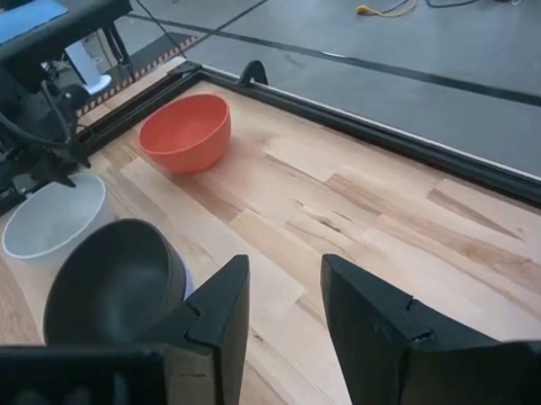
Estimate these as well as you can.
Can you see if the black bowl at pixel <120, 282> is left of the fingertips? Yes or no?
yes
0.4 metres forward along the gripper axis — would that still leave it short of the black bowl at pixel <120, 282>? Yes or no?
no
